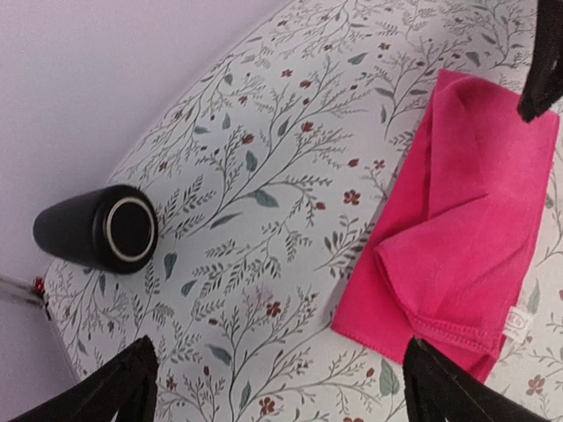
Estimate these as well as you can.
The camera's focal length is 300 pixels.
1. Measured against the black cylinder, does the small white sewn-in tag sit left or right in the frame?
Right.
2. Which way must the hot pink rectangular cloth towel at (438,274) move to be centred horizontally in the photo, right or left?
Left.
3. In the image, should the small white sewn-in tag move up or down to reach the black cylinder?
Up.
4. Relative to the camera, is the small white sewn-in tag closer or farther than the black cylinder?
Closer.
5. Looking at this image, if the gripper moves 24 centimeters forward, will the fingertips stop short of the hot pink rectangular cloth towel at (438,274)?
No.
